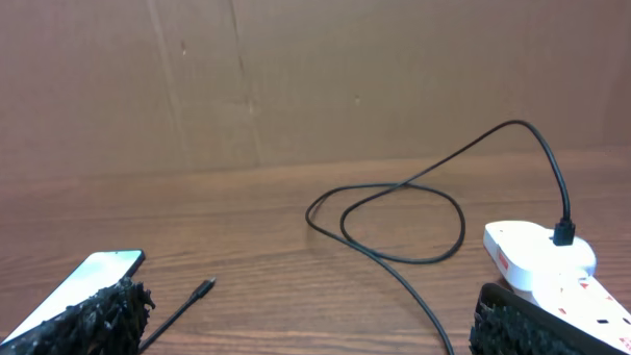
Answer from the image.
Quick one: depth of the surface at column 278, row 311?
32.7 cm
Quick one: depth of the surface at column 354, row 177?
56.6 cm
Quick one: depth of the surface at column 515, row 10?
50.7 cm
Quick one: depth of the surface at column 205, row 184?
60.3 cm
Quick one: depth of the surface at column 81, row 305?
7.3 cm
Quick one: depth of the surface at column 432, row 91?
56.7 cm
